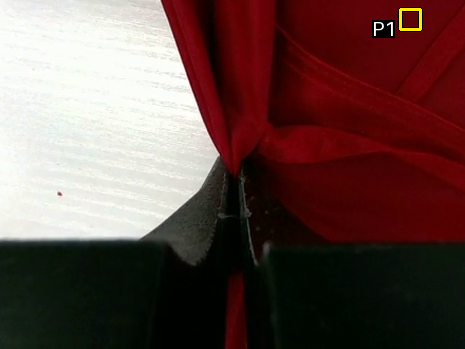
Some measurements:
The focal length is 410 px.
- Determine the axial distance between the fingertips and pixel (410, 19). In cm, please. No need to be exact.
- Estimated 3 centimeters.
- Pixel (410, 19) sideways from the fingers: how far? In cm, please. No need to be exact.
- About 6 centimeters to the right, I think.
